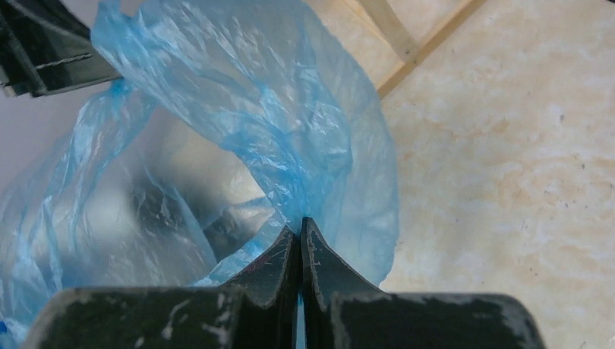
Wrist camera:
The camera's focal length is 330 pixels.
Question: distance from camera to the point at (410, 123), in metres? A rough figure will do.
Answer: 0.45 m

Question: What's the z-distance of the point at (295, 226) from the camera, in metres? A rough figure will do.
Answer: 0.13 m

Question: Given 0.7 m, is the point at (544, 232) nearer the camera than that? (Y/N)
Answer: Y

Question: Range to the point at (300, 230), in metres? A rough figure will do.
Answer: 0.12 m

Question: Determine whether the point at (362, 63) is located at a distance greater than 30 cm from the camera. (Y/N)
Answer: Y

